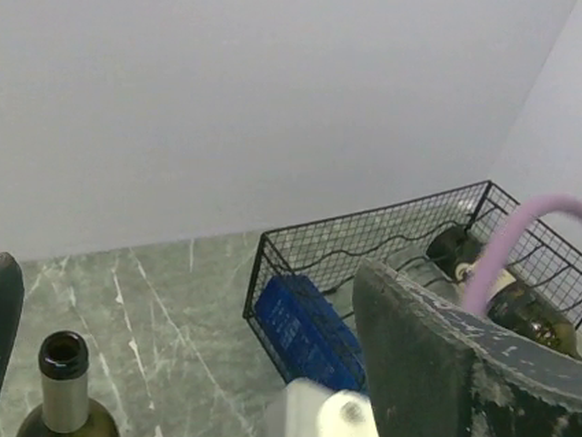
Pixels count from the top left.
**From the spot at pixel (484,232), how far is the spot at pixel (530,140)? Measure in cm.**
I'd say 16.5 cm.

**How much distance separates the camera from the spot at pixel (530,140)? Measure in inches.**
The spot at pixel (530,140) sits about 38.5 in away.

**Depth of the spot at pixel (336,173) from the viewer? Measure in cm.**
90.0 cm from the camera.

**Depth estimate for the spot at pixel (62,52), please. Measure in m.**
Maybe 0.602 m.

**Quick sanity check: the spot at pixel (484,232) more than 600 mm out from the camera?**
Yes.

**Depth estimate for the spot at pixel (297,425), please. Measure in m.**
It's roughly 0.197 m from the lens.

